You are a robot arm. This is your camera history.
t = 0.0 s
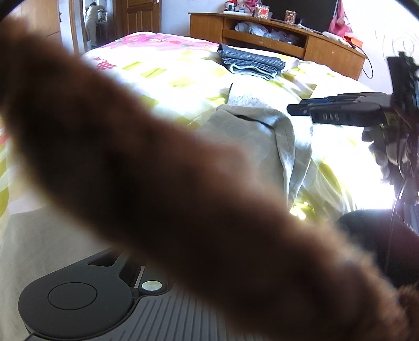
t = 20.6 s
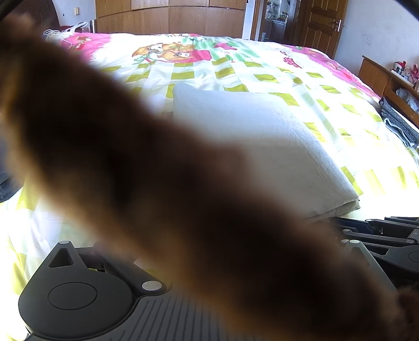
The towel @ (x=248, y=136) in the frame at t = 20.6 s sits 22.2 cm from the camera.
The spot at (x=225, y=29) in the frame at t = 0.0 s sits 116.1 cm from the camera.
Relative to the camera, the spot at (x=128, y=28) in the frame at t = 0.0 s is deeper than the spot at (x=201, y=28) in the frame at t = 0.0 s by 78.7 cm.
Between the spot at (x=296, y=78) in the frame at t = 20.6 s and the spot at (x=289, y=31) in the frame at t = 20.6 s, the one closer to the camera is the spot at (x=296, y=78) in the frame at t = 20.6 s.
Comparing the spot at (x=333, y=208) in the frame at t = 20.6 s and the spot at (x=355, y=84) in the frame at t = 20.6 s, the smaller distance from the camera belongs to the spot at (x=333, y=208) in the frame at t = 20.6 s.
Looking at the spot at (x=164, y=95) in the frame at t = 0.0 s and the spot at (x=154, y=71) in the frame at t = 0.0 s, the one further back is the spot at (x=154, y=71) in the frame at t = 0.0 s.
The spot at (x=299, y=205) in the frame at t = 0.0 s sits 22.1 cm from the camera.
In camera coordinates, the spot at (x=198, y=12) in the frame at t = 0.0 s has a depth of 117.1 cm.
